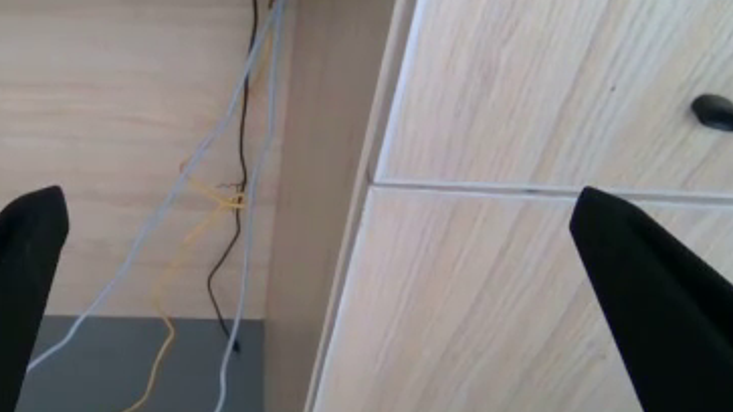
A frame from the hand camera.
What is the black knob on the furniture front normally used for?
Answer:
Pulling it open.
depth check: the spot at (x=87, y=297) vs the spot at (x=538, y=261), which is farther
Answer:
the spot at (x=87, y=297)
Depth of the spot at (x=99, y=380) from the viewer, in millimeters?
Answer:
1046 millimeters
Along the viewing direction, how far away is the spot at (x=184, y=3), in millimeters?
Answer:
763 millimeters
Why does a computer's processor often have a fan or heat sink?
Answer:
It carries heat away so the processor doesn't overheat.
I'm trying to tell which is farther from the camera, the drawers at (x=600, y=81) or the spot at (x=57, y=378).
Answer:
the spot at (x=57, y=378)
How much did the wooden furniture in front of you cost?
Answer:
I can't tell from the photo.
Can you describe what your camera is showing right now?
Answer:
I see pale wood-grain furniture fronts with a dark knob on the right, several loose cables hanging on the left, and two black gripper fingers at the sides.
